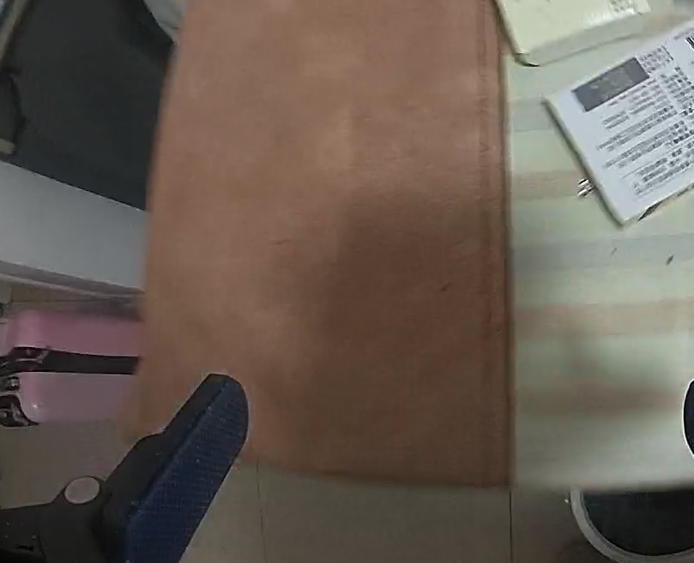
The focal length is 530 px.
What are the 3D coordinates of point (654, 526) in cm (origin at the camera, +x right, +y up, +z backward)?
(41.8, -37.6, -61.4)

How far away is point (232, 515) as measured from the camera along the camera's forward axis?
4.081 ft

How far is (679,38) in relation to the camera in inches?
8.57

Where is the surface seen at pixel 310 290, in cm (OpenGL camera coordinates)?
(-2.2, -0.6, -31.5)

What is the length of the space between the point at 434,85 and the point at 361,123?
0.051m

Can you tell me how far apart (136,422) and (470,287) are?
11.51 inches

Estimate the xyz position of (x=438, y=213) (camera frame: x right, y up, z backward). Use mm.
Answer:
(49, 36, -279)

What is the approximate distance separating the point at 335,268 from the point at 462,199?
0.084 m

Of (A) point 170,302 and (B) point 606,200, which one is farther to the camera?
(A) point 170,302

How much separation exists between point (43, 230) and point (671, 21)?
3.796 ft

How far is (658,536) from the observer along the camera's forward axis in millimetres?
601

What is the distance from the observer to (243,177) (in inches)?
13.96

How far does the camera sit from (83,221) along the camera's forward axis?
3.620 ft

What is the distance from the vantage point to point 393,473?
0.913 ft

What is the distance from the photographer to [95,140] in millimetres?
991

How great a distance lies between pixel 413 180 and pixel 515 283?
82 millimetres

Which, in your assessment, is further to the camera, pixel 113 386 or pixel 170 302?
pixel 113 386

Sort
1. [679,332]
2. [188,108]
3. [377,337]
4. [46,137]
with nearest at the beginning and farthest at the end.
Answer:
1. [679,332]
2. [377,337]
3. [188,108]
4. [46,137]

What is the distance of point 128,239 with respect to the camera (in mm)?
1222

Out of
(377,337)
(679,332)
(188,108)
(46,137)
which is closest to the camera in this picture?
(679,332)

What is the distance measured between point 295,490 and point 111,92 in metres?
0.952

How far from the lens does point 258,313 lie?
1.096 feet

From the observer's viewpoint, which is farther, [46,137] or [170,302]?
[46,137]
